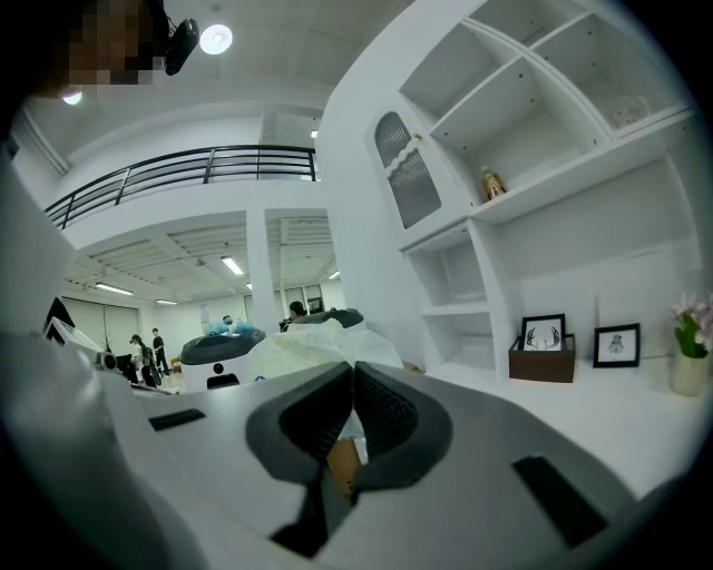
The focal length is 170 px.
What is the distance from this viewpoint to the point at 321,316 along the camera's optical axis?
1.055 meters

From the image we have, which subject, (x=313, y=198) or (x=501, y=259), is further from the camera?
(x=313, y=198)

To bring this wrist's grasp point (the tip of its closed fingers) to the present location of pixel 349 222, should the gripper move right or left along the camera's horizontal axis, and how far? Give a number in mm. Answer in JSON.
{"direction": "left", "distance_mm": 73}

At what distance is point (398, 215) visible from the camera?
61.4cm

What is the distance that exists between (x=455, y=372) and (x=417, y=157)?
0.774m

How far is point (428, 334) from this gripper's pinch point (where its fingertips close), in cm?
58.7

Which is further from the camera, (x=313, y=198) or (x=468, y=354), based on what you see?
(x=313, y=198)

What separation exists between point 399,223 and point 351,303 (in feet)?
4.156

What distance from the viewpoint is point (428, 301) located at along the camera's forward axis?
632 millimetres

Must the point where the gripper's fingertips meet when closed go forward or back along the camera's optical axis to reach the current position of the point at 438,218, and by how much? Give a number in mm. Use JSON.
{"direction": "forward", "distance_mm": 356}

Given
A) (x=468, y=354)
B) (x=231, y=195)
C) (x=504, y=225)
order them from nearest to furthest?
(x=504, y=225)
(x=468, y=354)
(x=231, y=195)

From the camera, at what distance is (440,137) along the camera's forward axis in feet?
1.408

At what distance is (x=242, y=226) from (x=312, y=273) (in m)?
2.099

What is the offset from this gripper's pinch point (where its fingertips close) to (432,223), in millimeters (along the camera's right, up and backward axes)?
(242, 240, -377)

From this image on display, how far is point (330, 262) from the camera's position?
3.970 m

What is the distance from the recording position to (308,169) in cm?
231.8

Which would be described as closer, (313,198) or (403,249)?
(403,249)

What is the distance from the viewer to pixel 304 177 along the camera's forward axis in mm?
2279

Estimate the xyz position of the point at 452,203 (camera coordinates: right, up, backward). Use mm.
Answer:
(268, 225, -410)

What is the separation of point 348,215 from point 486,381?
5.194ft

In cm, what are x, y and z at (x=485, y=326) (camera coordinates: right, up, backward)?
(52.5, -18.1, -58.5)

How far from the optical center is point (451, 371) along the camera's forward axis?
21.18 inches

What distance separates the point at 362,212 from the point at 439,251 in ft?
2.694

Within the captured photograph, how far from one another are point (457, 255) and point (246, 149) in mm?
3099

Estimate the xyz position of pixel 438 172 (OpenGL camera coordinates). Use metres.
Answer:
(0.243, 0.335, -0.424)

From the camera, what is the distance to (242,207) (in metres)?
1.619

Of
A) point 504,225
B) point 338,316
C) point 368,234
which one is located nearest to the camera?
point 504,225
